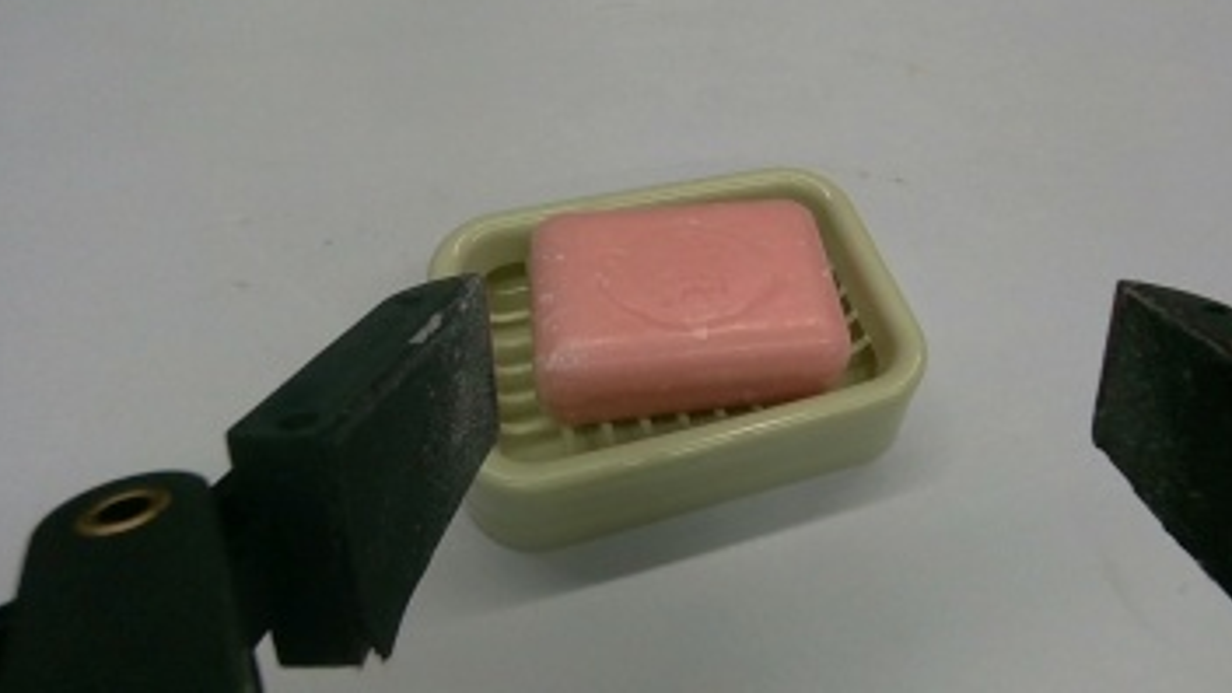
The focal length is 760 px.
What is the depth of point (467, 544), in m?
0.187
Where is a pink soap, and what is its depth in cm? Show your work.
Position in the image: (687, 316)
Opposite edges: (535, 321), (835, 297)
Apparent size = sqrt((835 - 535)^2 + (321 - 297)^2) = 301 px
Real size: about 7.4 cm
Depth = focal length * real size / apparent size = 760 * 7.4 / 301 = 18.7 cm
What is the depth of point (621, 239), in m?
0.192
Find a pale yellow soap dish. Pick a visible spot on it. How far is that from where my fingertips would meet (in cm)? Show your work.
Where the fingertips would meet: pixel (790, 317), depth: about 11.2 cm
Pale yellow soap dish: pixel (582, 481), depth: about 17.0 cm
Ahead = object depth - fingertip depth = 17.0 - 11.2 = 5.8 cm
Right of the fingertips: about -4.1 cm
Down from the fingertips: about 4.0 cm
Distance = sqrt(ahead^2 + right^2 + down^2) = sqrt(5.8^2 + (-4.1)^2 + 4.0^2) = 8.2 cm
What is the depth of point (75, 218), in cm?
23.5
